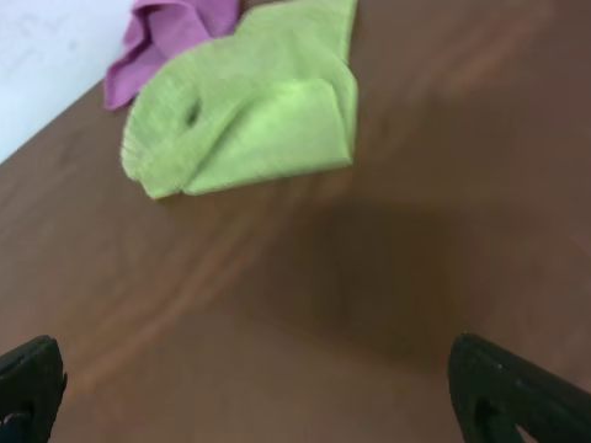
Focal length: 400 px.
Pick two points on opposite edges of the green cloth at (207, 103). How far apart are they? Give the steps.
True size ≈ 19.9 cm
Edges: (128, 119), (353, 76)
Size in the image = √((353 - 128)² + (119 - 76)²) = 229 px
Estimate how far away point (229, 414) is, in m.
0.228
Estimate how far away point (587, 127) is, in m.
0.221
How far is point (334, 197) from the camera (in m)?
0.268
